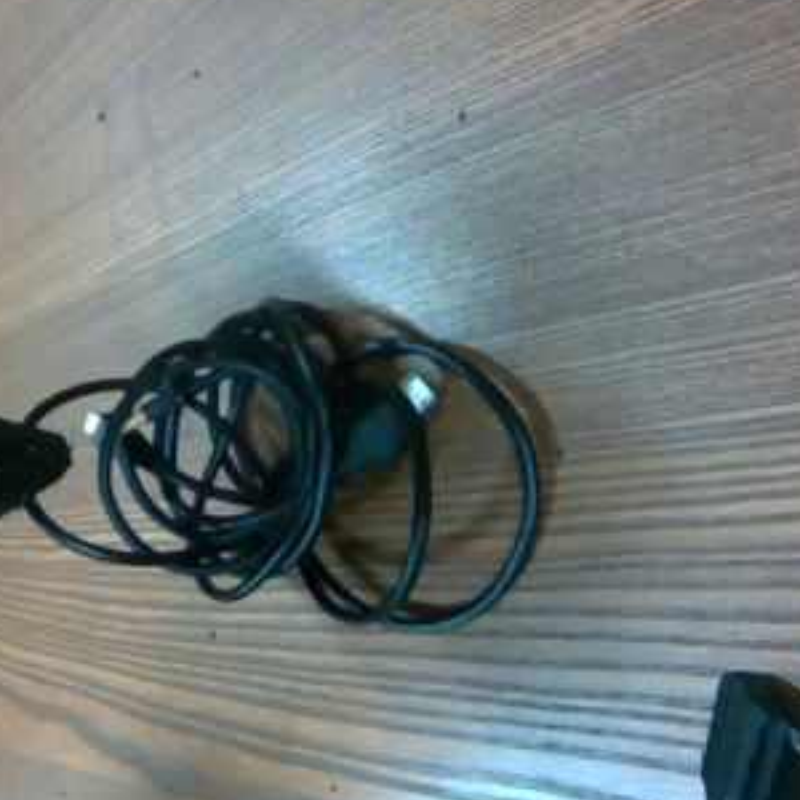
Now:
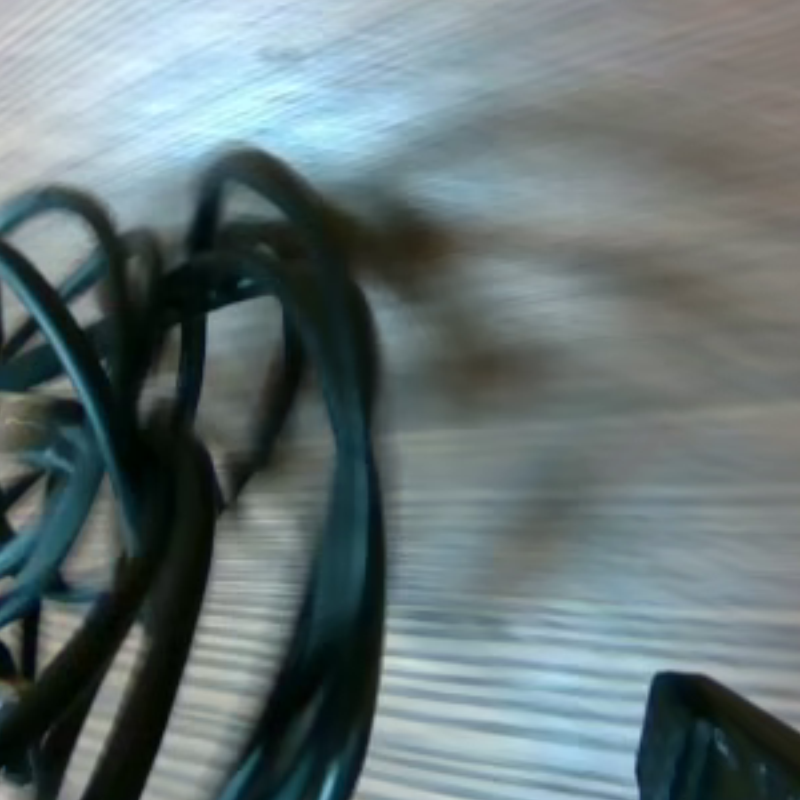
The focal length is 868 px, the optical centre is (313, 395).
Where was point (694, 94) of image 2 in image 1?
[685, 128]
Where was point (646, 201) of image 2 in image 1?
[659, 185]
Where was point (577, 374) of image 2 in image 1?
[618, 286]
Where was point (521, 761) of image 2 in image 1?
[570, 554]
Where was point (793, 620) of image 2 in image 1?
[735, 420]
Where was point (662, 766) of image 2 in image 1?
on the gripper
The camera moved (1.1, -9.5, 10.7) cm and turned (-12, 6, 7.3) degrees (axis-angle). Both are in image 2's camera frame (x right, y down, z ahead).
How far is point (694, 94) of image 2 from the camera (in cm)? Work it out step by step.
Same point in image 1: (685, 128)
Lens distortion: small
With the camera's turn undone = (685, 128) rotated by (12, -6, -7.3) degrees = (561, -117)
Shift in y = -117 - 94 = -211 px
Pixels from centre = -117 - 395 = -512 px
Depth = (focal length · move down - pixels from centre · move ahead) / shift = (868 · (-9.5) - (-512) · 10.7) / (-211) = (-8246 - (-5478.4)) / (-211) = -2767.6 / (-211) = 13.1 cm
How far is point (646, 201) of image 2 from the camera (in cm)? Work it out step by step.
Same point in image 1: (659, 185)
Lens distortion: small
With the camera's turn undone = (659, 185) rotated by (12, -6, -7.3) degrees = (539, -49)
Shift in y = -49 - 201 = -250 px
Pixels from centre = -49 - 395 = -444 px
Depth = (focal length · move down - pixels from centre · move ahead) / shift = (868 · (-9.5) - (-444) · 10.7) / (-250) = (-8246 - (-4750.8)) / (-250) = -3495.2 / (-250) = 14.0 cm
